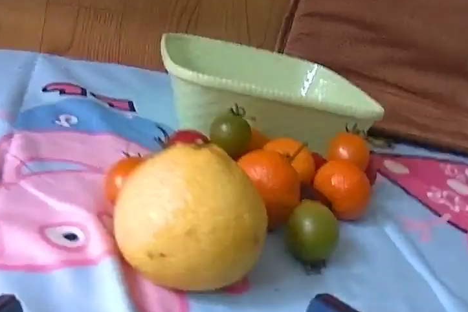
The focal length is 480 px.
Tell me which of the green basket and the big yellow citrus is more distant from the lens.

green basket

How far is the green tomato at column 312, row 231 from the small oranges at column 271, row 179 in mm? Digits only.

34

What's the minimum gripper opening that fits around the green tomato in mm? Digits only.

29

